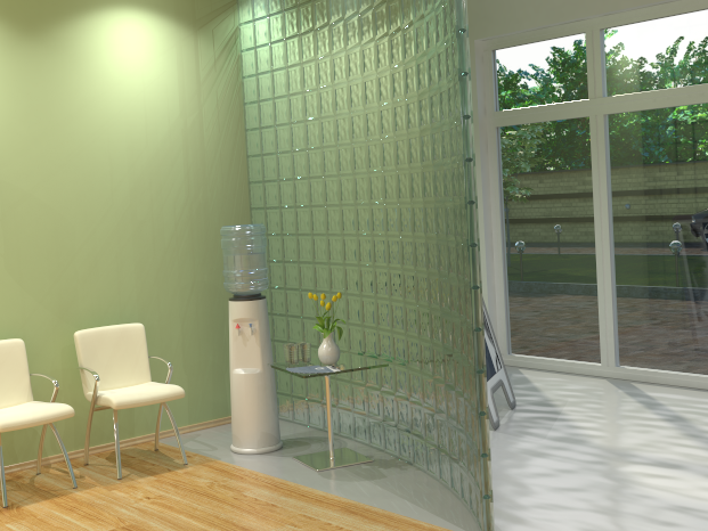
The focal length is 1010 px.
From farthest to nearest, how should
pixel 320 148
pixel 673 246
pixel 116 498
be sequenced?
pixel 673 246 → pixel 320 148 → pixel 116 498

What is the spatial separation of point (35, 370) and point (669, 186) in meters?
4.95

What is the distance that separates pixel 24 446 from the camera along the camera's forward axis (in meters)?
6.59

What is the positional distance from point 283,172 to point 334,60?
1025mm

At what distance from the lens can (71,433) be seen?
6800 mm

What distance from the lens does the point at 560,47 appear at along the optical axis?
864 cm

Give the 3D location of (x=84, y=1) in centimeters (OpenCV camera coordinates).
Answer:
(-183, -180, 680)

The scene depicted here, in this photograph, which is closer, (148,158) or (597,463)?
(597,463)

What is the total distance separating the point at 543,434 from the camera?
6.78m

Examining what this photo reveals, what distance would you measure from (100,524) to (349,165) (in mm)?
2721

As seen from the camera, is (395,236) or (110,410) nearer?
(395,236)

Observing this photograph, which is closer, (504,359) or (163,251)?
(163,251)

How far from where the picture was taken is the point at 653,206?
8.11 meters

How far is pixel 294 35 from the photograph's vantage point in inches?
278

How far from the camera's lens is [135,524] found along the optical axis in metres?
5.34

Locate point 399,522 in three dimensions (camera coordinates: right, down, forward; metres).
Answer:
(0.23, 1.30, 5.16)

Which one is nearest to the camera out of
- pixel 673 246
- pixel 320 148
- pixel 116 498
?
pixel 116 498

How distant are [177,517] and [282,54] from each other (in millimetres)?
3411

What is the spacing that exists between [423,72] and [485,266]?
4.04 m

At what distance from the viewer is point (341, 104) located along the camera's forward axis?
21.8 feet

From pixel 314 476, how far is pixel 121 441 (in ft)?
5.55

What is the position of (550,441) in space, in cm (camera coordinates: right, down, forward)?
(127, 114, 659)

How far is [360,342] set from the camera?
670 cm
